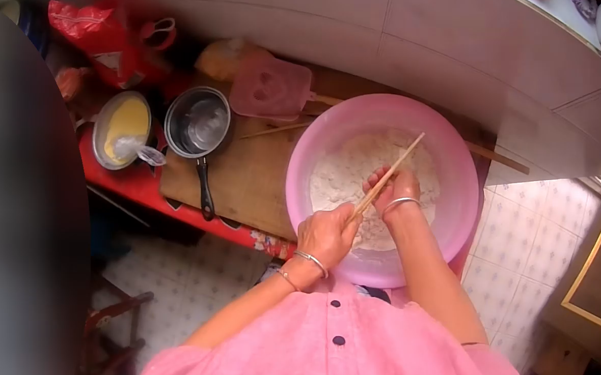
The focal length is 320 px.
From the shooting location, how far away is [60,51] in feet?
2.192

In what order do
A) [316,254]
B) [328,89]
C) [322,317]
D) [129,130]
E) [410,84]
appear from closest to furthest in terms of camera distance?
1. [322,317]
2. [316,254]
3. [410,84]
4. [328,89]
5. [129,130]

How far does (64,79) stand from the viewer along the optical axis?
63.2 cm

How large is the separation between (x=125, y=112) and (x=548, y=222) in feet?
6.067

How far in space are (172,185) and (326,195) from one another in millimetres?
383

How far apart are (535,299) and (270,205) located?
4.984 ft

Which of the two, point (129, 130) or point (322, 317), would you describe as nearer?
point (322, 317)

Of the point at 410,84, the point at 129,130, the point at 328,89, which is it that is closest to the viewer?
the point at 410,84

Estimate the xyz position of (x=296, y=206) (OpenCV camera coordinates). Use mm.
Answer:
(-6, 32, 536)

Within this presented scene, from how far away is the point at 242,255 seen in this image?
1408 millimetres

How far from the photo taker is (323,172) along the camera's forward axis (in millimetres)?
608

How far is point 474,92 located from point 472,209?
0.831 feet

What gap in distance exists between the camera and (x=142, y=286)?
1500 mm

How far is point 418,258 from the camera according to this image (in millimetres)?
403

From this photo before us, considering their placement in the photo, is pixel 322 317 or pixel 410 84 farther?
pixel 410 84

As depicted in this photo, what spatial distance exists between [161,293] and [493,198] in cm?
172.4

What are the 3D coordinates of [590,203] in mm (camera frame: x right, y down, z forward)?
(1644, 21, 1218)

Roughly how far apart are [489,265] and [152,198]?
1.415 m

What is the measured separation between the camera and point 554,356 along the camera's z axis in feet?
3.582

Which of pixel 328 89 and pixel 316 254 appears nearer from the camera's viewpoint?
pixel 316 254

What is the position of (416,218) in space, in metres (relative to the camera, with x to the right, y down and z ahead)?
(0.164, 0.042, 0.425)

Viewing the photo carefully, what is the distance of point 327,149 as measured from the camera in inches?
23.92

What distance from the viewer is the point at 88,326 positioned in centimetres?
101.7
